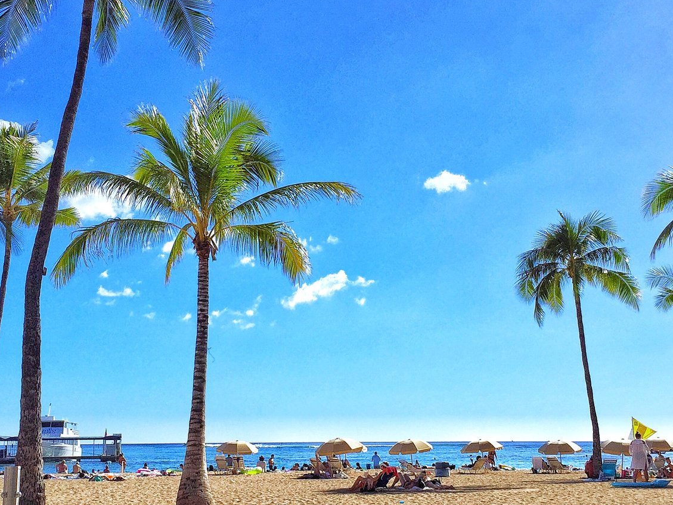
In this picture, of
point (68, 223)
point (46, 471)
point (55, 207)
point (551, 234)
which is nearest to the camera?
point (55, 207)

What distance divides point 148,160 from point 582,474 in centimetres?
2311

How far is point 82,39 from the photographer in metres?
13.5

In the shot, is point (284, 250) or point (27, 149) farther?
point (27, 149)

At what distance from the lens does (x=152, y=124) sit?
616 inches

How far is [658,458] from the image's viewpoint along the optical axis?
32.5 metres

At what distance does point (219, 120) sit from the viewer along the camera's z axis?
52.0 ft

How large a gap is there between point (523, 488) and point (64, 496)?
13.5 meters

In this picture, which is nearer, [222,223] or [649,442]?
[222,223]

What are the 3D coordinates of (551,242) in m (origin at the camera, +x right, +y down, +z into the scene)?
(8.69, -0.39, 29.20)

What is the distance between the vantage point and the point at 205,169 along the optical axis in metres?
15.5

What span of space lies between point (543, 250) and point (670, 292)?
29.1 feet

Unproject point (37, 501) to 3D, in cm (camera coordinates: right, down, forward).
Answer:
(-539, 448, 1213)

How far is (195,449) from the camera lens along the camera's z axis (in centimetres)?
1488

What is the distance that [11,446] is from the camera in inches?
2520

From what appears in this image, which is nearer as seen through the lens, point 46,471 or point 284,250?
point 284,250

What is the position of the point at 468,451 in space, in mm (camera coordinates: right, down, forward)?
(7243, 10974, 38867)

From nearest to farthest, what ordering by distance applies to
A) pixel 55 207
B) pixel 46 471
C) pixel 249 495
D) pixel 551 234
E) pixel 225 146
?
pixel 55 207
pixel 225 146
pixel 249 495
pixel 551 234
pixel 46 471

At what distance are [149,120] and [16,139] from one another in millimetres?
7651

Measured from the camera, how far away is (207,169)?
50.7ft

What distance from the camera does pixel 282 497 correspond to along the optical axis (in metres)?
18.2

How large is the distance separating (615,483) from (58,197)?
18.9 metres

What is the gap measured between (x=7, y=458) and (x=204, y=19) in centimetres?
4144
